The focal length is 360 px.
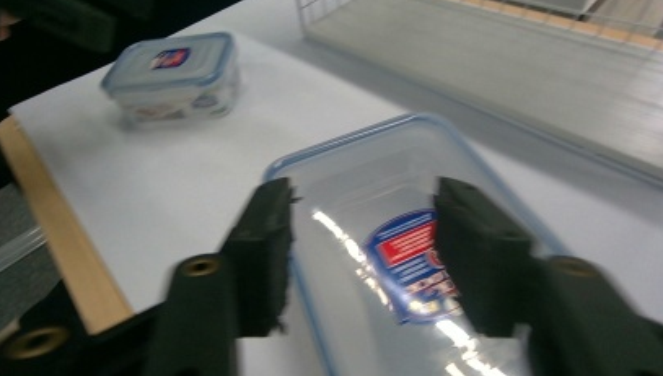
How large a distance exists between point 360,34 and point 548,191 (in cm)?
26.6

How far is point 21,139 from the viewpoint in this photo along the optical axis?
0.380m

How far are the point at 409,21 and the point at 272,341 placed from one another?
37.5cm

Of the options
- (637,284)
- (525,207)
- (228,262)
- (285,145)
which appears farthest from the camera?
(285,145)

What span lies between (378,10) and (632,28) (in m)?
0.269

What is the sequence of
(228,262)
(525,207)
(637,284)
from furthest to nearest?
1. (525,207)
2. (637,284)
3. (228,262)

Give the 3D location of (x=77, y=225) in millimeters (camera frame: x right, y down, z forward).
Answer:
(-214, 32, 297)

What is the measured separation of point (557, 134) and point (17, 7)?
0.376m

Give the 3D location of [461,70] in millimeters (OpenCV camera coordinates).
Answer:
(128, -115, 345)

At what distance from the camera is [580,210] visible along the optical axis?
0.252 meters

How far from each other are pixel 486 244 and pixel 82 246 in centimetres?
31.5

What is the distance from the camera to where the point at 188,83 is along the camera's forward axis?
32.8 centimetres

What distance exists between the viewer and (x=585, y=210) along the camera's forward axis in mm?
251

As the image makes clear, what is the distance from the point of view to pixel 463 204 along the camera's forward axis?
8.3 centimetres

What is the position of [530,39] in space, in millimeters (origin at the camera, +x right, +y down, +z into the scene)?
(207, -154, 364)

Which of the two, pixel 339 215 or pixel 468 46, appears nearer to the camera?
pixel 339 215

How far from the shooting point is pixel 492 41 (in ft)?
1.211

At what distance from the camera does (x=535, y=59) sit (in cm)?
34.2

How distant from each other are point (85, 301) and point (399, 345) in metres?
0.220

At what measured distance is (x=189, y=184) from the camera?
31.1 cm

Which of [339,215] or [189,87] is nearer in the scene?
[339,215]

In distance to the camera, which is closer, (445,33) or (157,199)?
(157,199)

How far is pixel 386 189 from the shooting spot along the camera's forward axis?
285mm
